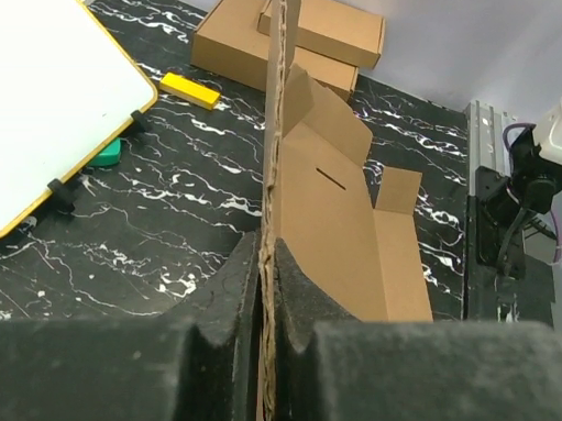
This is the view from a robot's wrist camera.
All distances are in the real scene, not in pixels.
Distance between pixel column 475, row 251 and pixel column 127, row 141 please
approximately 49.9 centimetres
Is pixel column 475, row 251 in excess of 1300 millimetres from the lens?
no
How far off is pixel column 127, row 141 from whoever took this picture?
approximately 56.5 centimetres
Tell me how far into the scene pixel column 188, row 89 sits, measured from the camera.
approximately 63.6 centimetres
